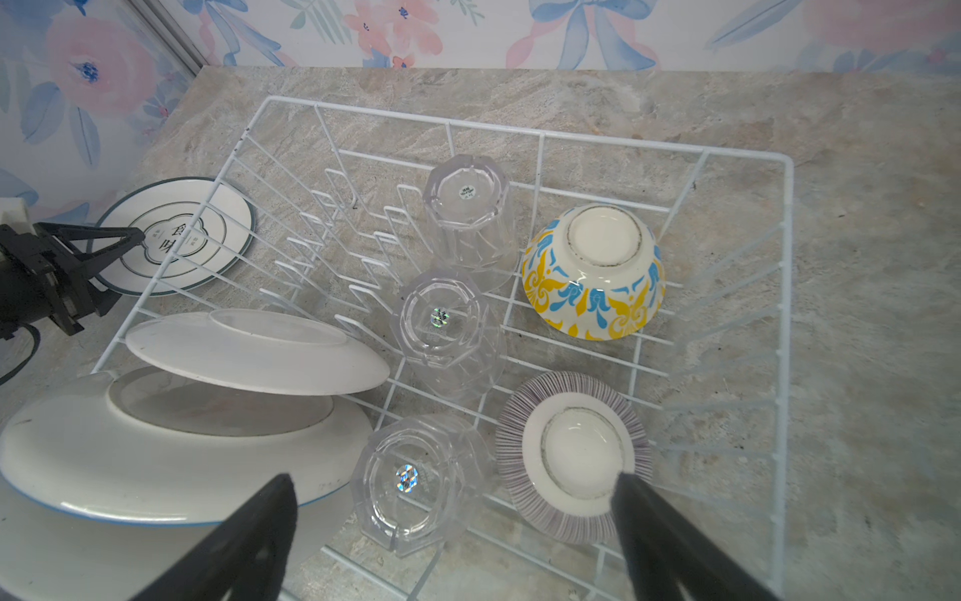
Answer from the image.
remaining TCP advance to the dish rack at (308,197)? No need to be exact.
40 cm in the pointing direction.
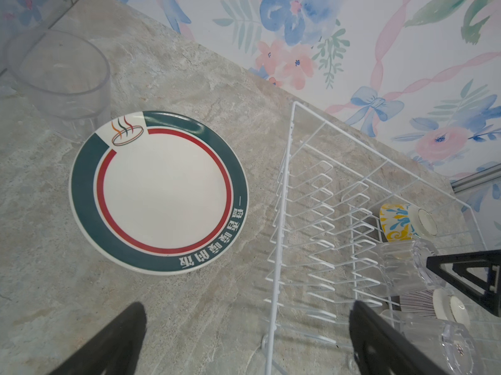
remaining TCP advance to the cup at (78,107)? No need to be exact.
18 cm in the pointing direction.
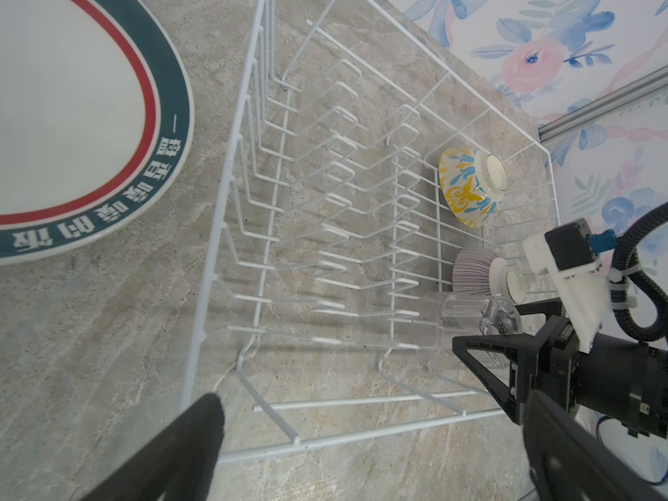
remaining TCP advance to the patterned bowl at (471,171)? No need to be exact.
35 cm in the pointing direction.
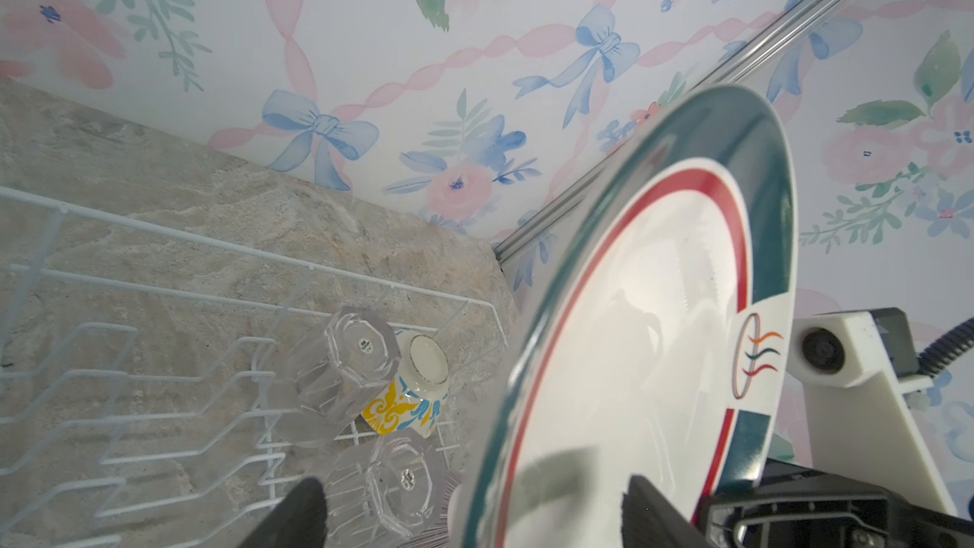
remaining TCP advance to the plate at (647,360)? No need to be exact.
4 cm in the pointing direction.
